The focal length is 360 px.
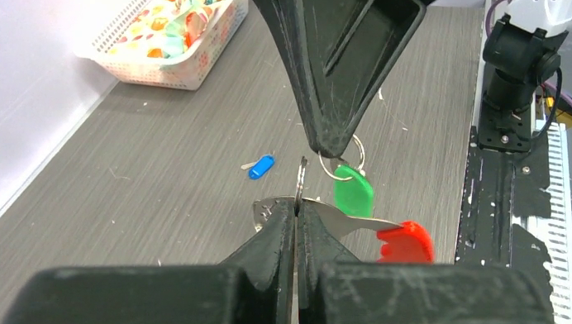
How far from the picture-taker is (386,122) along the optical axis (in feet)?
1.897

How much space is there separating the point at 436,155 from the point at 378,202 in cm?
11.7

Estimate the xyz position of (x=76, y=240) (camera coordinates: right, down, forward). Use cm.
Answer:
(-32.1, 12.0, 55.6)

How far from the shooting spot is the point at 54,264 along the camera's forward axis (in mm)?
536

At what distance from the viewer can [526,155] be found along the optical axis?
1.611ft

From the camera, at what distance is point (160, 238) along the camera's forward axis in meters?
0.528

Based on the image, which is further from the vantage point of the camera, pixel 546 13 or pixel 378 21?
pixel 546 13

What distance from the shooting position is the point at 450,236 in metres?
0.447

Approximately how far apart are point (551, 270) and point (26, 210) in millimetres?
775

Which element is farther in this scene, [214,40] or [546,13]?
[214,40]

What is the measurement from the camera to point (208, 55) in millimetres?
702

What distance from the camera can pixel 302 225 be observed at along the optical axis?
0.366 feet

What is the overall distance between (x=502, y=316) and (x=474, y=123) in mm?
589

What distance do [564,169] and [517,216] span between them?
10.6 cm

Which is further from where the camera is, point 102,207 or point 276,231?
point 102,207

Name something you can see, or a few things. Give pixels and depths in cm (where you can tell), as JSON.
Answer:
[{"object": "red tag", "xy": [406, 243]}, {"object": "green key", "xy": [354, 194], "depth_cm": 16.7}, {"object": "blue key", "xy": [261, 166], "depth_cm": 56.5}, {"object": "keyring", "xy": [301, 181]}]

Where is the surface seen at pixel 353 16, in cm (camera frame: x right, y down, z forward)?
(3.0, -6.5, 15.8)

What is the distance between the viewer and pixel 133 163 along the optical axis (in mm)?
629
